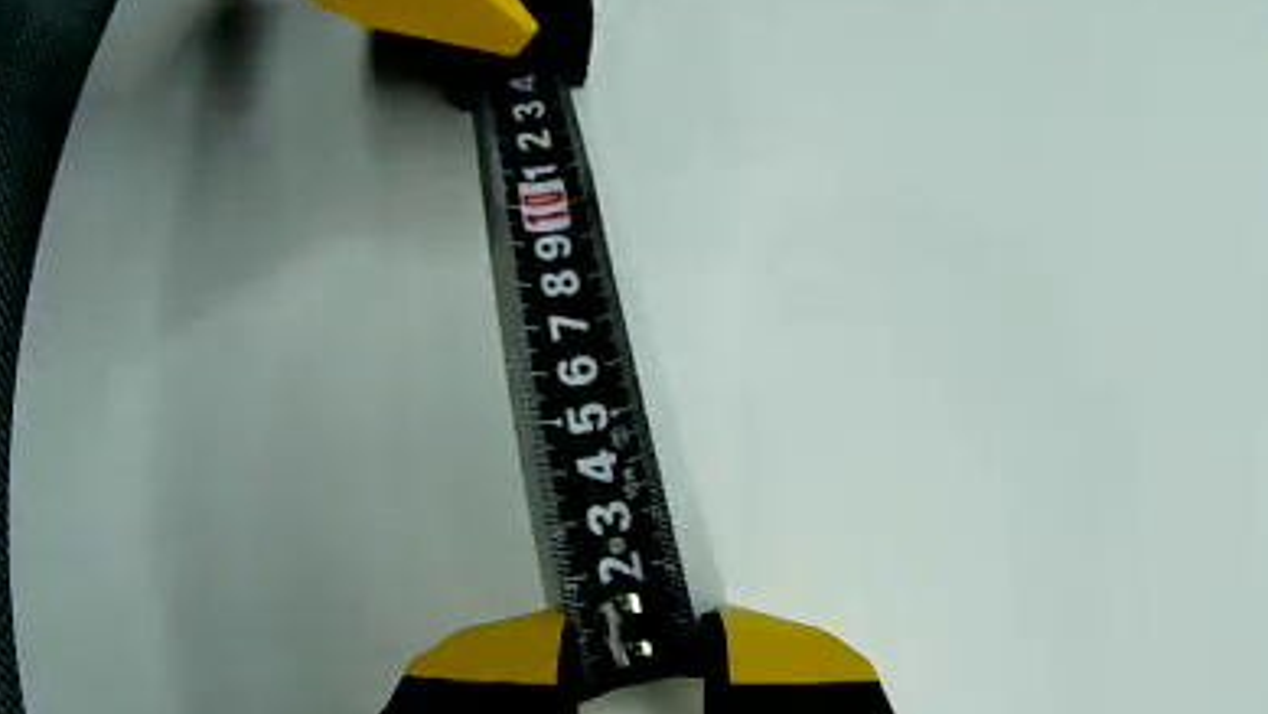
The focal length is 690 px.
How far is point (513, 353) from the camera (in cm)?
13.9
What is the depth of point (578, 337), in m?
0.128
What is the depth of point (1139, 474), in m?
0.128
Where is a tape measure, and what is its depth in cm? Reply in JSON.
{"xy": [588, 451], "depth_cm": 11.8}
